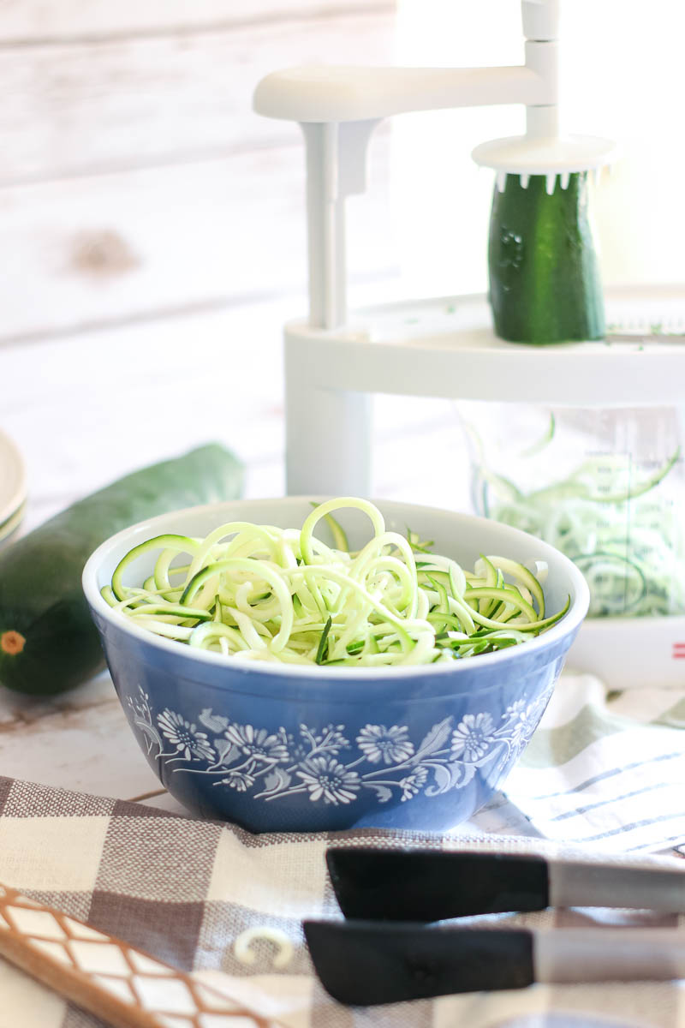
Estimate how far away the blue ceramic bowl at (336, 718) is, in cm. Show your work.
Edges: (88, 608), (587, 608)
Real span ≈ 21.6 cm
Span in the image = 587 - 88 = 499 px
Focal length ≈ 2210 px
Distance from the camera = focal length × real span / span in the image = 2210 × 21.6 / 499 = 95.7 cm
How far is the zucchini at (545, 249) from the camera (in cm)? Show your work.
Edges: (534, 175), (549, 345)
Real span ≈ 8.5 cm
Span in the image = √((549 - 534)² + (345 - 175)²) = 171 px
Distance from the camera = focal length × real span / span in the image = 2210 × 8.5 / 171 = 109.9 cm
